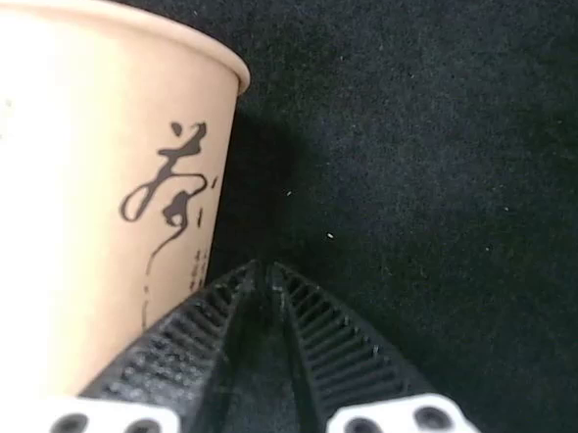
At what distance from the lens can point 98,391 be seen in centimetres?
8.7

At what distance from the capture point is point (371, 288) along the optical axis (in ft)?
0.496

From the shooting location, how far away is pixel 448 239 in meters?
0.148

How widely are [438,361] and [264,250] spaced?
0.069 m

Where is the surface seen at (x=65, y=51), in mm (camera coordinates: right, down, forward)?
(-43, -32, 86)

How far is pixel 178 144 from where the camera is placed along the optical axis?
0.105 metres

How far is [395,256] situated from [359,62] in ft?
0.219

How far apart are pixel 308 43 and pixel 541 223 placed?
9.7 centimetres

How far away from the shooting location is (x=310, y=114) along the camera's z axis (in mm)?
151

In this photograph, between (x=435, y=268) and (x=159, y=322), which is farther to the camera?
(x=435, y=268)

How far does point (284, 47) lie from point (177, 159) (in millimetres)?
68

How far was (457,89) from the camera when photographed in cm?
14.6

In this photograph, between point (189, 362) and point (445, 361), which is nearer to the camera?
point (189, 362)

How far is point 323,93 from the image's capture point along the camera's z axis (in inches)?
5.92

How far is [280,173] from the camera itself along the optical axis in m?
0.153

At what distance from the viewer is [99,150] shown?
0.092 metres

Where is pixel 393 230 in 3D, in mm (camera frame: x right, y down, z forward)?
(35, 5, 150)

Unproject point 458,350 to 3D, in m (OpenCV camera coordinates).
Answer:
(0.056, 0.044, 0.149)

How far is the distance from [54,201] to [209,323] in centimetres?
4.2

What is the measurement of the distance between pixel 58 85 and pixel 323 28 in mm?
92
